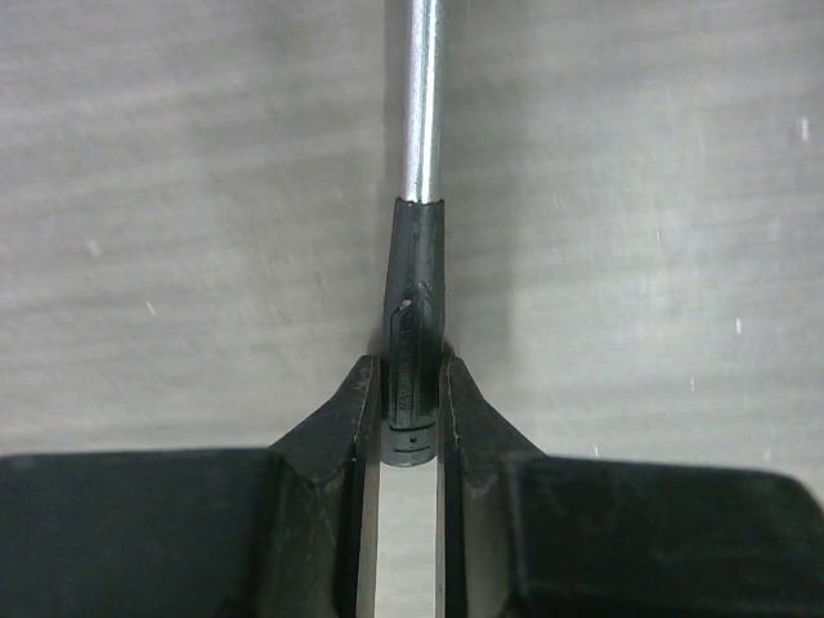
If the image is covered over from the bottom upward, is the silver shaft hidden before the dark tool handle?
no
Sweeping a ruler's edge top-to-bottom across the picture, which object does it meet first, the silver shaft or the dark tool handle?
the silver shaft
